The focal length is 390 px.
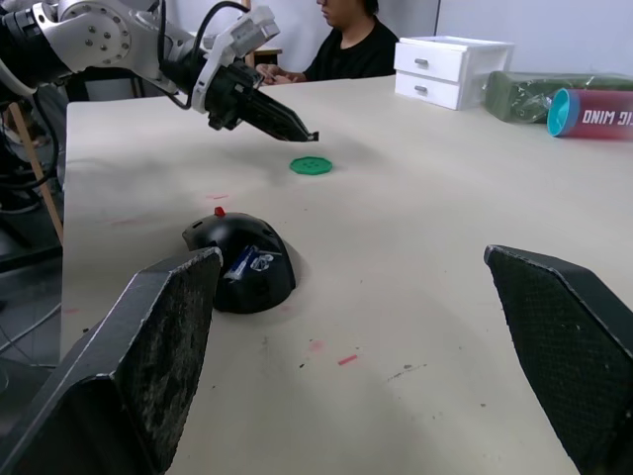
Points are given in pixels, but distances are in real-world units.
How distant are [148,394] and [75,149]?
0.539 meters

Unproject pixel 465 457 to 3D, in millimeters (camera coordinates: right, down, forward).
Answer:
(62, 94, 162)

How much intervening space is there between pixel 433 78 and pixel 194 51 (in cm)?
52.7

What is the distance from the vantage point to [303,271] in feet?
0.903

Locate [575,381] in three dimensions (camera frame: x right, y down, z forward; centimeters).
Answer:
(4.6, 2.6, 6.8)

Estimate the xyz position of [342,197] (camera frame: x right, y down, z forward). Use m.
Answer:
(0.025, -0.034, 0.378)

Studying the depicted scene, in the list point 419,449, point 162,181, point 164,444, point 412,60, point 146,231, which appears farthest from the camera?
point 412,60

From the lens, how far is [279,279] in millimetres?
244

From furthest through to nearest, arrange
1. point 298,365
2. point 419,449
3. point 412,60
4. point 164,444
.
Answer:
point 412,60 > point 298,365 > point 419,449 > point 164,444

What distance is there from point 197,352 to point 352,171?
1.220ft

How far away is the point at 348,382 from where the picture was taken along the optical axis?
0.195 meters

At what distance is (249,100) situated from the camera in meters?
0.383

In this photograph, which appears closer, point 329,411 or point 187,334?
point 187,334

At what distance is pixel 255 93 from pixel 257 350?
10.52 inches

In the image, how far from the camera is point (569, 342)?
70 millimetres

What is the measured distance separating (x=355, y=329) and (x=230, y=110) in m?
0.257

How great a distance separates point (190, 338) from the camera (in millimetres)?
80

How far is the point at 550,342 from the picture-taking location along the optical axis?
76 millimetres

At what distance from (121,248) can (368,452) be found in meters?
0.239

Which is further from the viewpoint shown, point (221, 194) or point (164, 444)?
point (221, 194)

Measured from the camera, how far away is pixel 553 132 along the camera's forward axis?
22.93 inches

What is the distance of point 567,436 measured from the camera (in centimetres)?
7.1

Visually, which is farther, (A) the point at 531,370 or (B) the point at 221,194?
(B) the point at 221,194
